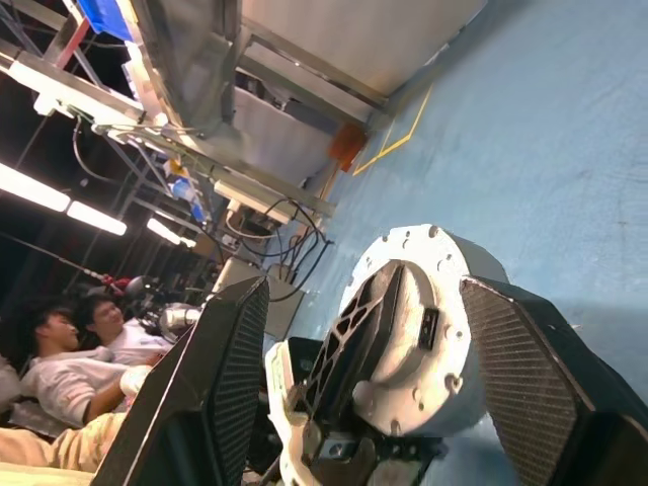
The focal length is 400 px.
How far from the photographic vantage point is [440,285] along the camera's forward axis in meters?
0.133

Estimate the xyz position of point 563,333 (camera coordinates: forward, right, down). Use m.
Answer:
(0.072, 0.045, 0.016)

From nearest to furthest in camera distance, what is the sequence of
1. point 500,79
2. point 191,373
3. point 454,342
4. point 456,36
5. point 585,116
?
1. point 191,373
2. point 454,342
3. point 585,116
4. point 500,79
5. point 456,36

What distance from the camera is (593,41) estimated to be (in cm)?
29.8

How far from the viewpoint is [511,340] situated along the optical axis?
0.081 m

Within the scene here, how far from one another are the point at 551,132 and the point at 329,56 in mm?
706

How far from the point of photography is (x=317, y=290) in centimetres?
73.0

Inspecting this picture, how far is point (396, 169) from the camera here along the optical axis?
0.621 meters

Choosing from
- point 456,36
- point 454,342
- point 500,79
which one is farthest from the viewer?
point 456,36

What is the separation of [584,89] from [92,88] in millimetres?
880

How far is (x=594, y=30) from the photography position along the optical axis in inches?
11.92

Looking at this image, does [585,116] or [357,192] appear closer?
[585,116]

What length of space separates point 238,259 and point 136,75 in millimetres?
400

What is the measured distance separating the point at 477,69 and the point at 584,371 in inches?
20.22

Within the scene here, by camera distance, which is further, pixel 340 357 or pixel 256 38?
pixel 256 38

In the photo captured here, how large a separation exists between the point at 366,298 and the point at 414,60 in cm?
76.3

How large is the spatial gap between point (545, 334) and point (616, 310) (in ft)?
0.508

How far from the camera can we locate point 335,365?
0.152 m

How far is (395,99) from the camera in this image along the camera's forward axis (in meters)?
0.853

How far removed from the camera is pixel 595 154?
0.245 m

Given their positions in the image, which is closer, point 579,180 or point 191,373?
point 191,373

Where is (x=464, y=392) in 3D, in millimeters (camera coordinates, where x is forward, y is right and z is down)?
(117, 43, 44)

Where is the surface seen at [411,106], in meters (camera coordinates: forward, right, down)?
(0.701, 0.164, -0.240)
